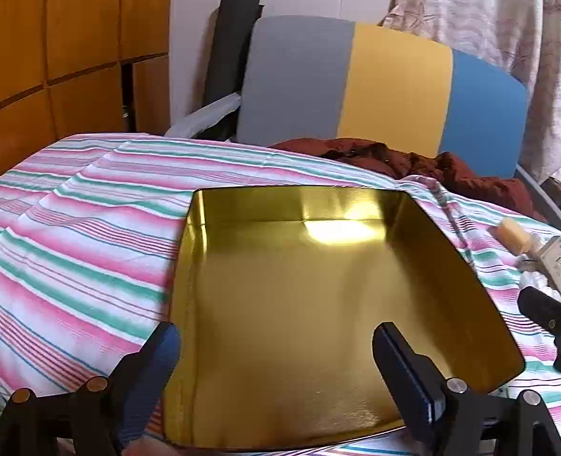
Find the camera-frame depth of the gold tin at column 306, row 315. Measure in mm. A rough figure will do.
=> 258
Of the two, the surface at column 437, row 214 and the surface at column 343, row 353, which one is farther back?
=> surface at column 437, row 214
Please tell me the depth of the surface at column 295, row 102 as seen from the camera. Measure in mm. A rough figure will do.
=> 989
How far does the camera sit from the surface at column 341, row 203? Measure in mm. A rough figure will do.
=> 367
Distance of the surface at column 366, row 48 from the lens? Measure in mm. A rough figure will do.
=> 864
